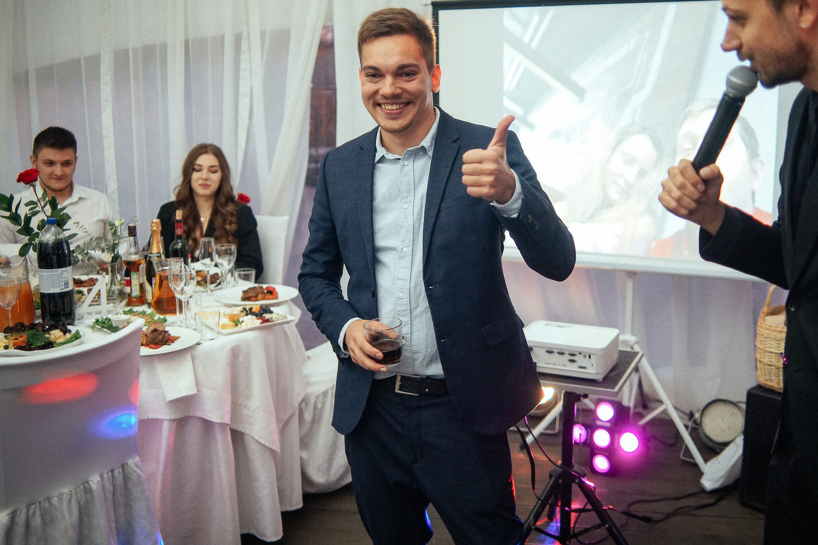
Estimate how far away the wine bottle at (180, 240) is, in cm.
304.1
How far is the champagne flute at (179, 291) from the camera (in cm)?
264.9
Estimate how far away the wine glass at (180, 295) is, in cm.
264.9
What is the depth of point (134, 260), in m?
2.684
